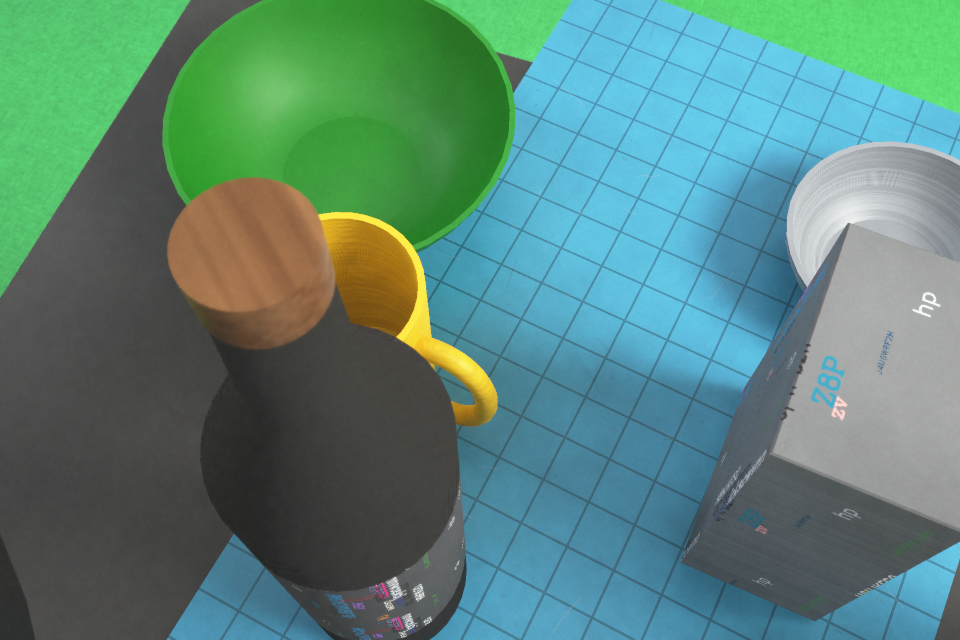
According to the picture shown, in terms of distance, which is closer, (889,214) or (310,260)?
(310,260)

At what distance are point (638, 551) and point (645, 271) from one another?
0.15 m

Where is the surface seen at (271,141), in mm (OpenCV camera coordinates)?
(-117, -100, 561)

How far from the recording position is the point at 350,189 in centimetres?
55.0

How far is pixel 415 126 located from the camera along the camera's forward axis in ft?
1.86

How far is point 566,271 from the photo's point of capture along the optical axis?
20.94 inches

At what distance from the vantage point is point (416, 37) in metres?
0.56

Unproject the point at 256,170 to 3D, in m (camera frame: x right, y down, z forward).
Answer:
(-0.123, -0.082, 0.550)

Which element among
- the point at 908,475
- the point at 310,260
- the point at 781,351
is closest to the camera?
the point at 310,260

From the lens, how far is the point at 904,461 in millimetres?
317

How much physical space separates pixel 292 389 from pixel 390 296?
25.5 cm

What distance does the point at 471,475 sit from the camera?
483mm

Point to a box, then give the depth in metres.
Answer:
(843,435), 0.321 metres

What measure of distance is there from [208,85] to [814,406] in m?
0.36

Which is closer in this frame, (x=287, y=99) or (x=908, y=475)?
(x=908, y=475)

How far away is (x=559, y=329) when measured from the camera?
0.52 metres

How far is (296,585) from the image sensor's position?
314 mm

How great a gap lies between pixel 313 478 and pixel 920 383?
7.98 inches
